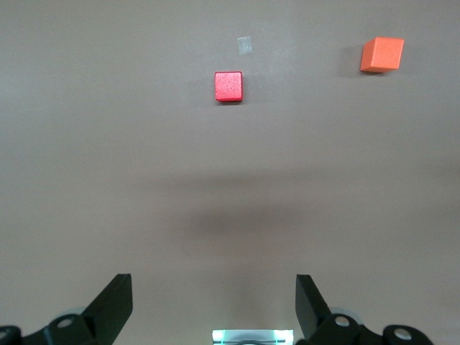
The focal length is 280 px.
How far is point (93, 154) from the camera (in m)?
0.577
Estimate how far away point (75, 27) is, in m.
0.518
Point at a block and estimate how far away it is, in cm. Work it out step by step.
Pixel: (382, 52)
Opposite edges: (380, 71), (383, 36)
Size in pixels = √((383 - 380)² + (71 - 36)²) = 35 px
True size ≈ 5.6 cm
Distance from the camera = focal length · true size / size in pixels = 280 · 5.6 / 35 = 44.8 cm
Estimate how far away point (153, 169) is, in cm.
58.1
